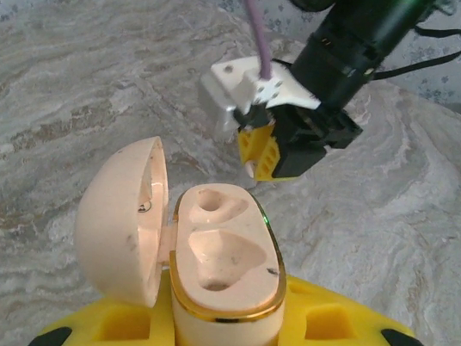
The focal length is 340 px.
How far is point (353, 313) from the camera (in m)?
0.07
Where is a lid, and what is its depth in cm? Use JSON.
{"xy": [117, 237], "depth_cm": 6.0}
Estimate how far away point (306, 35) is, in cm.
68.2
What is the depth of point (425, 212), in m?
0.41
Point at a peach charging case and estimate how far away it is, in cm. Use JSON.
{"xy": [218, 249], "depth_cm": 7.0}
